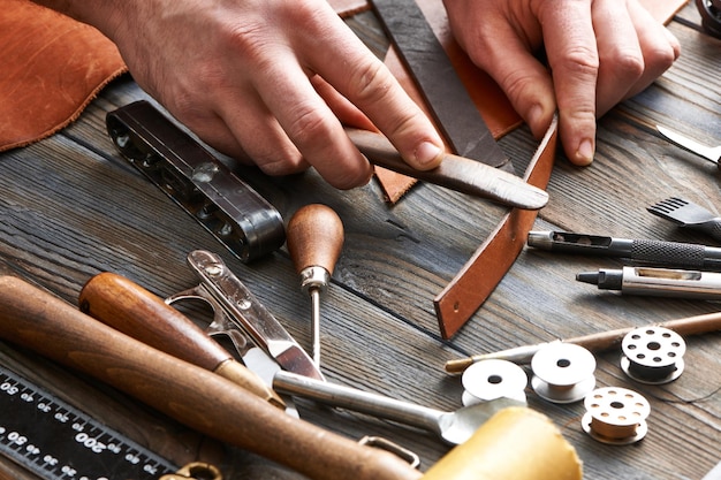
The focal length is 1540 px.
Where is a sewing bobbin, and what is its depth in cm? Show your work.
Position in the image: (653, 355)
Edges: (623, 352), (682, 357)
Apparent span = sqrt((682 - 623)^2 + (357 - 352)^2) = 59 px
True span ≈ 2.4 cm
Depth = focal length * true span / apparent span = 1540 * 2.4 / 59 = 62.6 cm
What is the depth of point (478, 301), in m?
0.67
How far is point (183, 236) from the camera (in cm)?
71.4
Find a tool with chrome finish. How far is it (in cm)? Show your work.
Position in the image: (393, 406)
Edges: (273, 383), (522, 404)
Apparent span = sqrt((522 - 273)^2 + (404 - 383)^2) = 250 px
True span ≈ 9.9 cm
Depth = focal length * true span / apparent span = 1540 * 9.9 / 250 = 61.0 cm
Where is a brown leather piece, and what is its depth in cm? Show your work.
Position in the image: (493, 250)
Edges: (442, 335), (555, 121)
Apparent span = sqrt((555 - 442)^2 + (335 - 121)^2) = 242 px
True span ≈ 10.6 cm
Depth = focal length * true span / apparent span = 1540 * 10.6 / 242 = 67.5 cm
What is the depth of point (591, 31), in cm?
77.5
